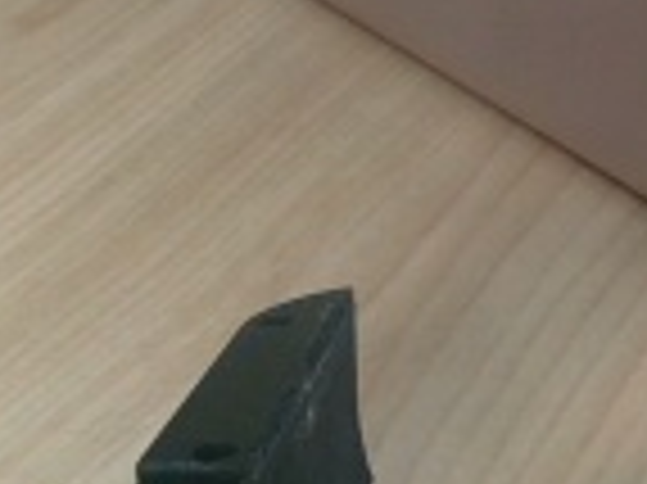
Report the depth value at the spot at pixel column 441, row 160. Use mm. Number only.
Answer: 187
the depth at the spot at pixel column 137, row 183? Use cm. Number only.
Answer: 20
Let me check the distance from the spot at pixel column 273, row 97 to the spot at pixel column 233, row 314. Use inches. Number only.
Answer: 2
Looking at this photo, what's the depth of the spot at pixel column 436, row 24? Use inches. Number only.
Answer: 7
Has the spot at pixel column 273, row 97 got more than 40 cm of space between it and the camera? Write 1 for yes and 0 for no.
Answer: 0
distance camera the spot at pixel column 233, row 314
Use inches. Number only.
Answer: 7
